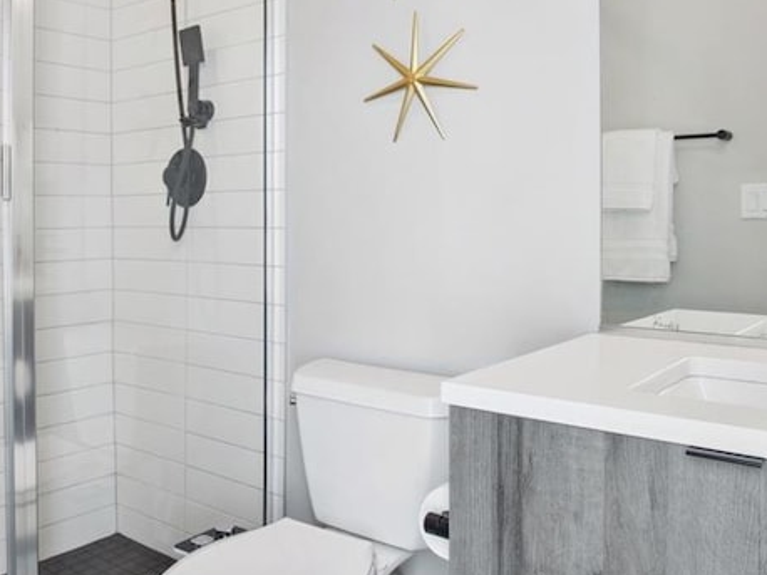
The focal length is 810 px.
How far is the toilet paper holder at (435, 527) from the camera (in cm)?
153.5
